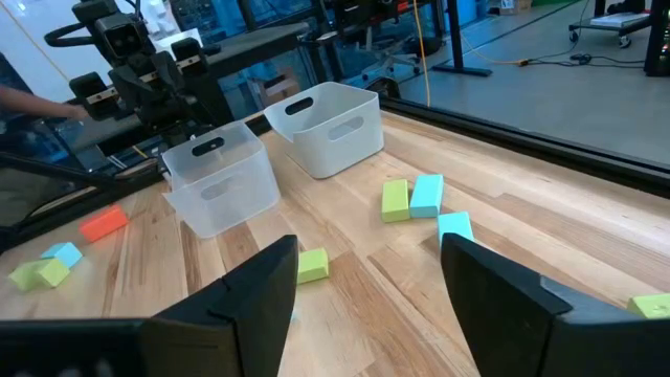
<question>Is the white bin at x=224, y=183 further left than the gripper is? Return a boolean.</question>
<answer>True</answer>
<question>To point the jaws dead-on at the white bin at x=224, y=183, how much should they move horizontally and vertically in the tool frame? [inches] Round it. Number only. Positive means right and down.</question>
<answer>-6, 3</answer>
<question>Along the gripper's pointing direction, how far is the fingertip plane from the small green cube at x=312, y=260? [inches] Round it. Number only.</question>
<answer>8</answer>
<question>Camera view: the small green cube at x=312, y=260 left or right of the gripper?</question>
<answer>left</answer>
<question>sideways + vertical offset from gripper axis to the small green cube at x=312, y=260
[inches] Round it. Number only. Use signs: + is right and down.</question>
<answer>-2, 5</answer>
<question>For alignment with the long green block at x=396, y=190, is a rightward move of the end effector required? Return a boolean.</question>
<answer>True</answer>
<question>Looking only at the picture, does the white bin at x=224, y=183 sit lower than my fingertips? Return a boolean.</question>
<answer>False</answer>
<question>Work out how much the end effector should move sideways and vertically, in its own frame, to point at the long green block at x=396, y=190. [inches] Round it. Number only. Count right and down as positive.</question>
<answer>2, 3</answer>
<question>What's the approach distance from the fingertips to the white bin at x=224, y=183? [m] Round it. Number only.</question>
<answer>0.31</answer>
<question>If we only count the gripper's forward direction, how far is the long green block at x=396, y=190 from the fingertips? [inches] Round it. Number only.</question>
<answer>11</answer>
